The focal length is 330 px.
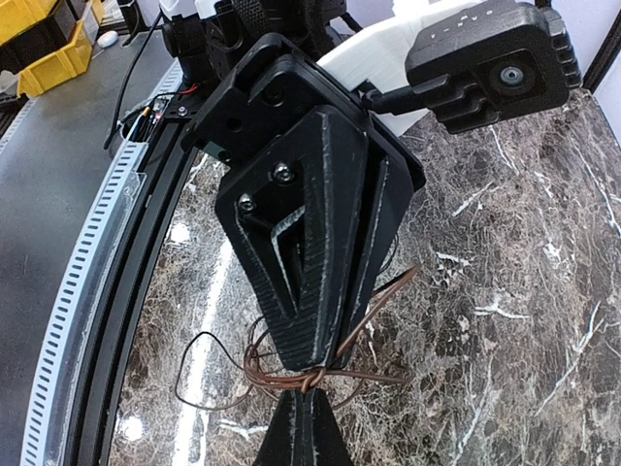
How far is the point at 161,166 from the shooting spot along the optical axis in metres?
0.403

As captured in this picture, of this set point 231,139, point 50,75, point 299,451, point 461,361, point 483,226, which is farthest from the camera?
point 50,75

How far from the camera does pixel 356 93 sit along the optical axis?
0.421ft

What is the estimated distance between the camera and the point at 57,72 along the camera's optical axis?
49.1 centimetres

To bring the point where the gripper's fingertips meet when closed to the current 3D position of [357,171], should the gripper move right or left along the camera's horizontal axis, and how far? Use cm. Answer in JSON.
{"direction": "right", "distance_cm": 1.7}

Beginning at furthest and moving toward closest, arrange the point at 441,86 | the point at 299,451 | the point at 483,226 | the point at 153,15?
the point at 153,15, the point at 483,226, the point at 441,86, the point at 299,451

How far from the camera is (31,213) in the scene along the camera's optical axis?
378 mm

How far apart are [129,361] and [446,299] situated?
329mm

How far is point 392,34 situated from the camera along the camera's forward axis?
0.103 metres

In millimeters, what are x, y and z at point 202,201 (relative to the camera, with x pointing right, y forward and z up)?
(-115, 374, 37)

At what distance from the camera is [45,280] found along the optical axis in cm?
33.1

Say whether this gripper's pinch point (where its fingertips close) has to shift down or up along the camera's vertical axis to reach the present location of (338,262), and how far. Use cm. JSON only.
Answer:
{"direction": "up", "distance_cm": 4.4}

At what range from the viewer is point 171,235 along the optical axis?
1.165 feet

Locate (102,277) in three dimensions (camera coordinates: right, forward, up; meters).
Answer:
(-0.228, 0.332, -0.050)

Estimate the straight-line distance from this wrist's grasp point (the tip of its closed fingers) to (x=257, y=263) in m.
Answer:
0.049

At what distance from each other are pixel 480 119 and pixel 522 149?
40.4cm

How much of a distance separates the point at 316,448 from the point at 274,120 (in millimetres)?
101

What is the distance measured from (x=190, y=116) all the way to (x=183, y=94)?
0.056 metres

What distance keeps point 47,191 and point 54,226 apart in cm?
7.5

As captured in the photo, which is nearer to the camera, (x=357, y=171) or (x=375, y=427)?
(x=357, y=171)

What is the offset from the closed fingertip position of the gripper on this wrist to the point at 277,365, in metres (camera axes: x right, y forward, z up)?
(-0.023, 0.196, -0.069)

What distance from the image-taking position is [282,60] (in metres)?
0.101

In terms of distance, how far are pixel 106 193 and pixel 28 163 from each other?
221 mm

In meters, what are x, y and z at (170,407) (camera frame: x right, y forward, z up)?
(-0.126, 0.272, -0.166)

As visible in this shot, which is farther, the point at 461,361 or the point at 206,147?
the point at 461,361

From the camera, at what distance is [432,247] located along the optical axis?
33.7 centimetres

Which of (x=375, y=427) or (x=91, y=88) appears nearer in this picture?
(x=375, y=427)
